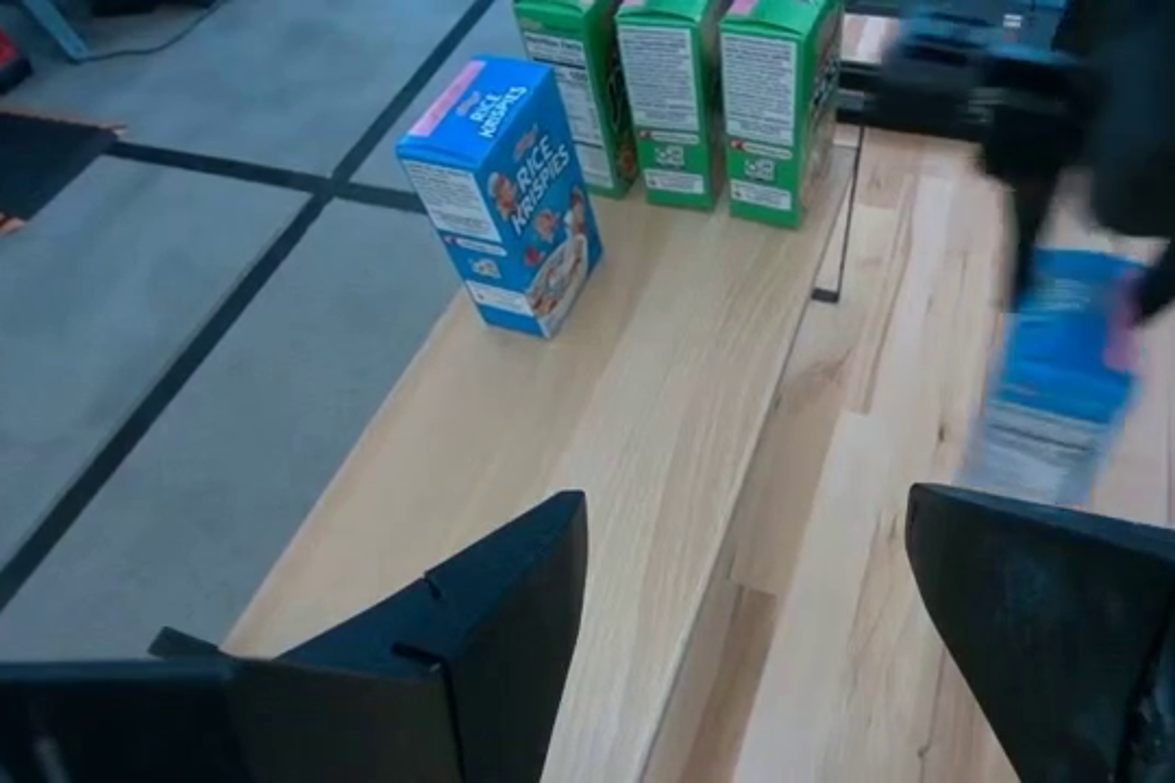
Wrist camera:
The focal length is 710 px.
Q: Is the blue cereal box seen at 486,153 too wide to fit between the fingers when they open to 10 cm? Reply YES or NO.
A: NO
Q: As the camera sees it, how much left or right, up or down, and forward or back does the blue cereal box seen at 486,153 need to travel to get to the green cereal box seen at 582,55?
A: 3.1 cm to the right, then 7.5 cm up, then 6.9 cm forward
